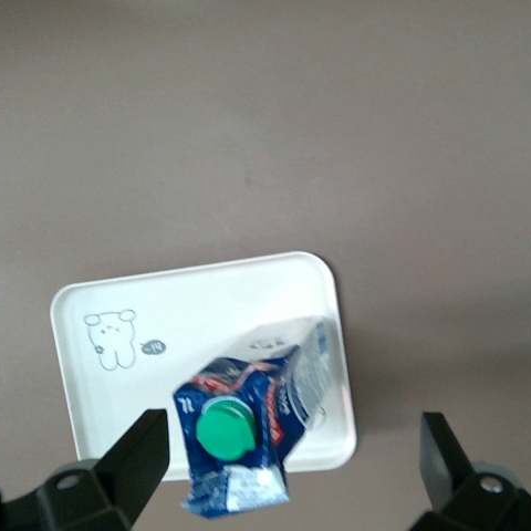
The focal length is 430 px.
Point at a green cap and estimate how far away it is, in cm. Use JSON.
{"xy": [227, 423], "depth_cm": 23.4}
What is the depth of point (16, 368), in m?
0.48
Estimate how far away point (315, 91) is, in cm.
41.6
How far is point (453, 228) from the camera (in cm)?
40.9
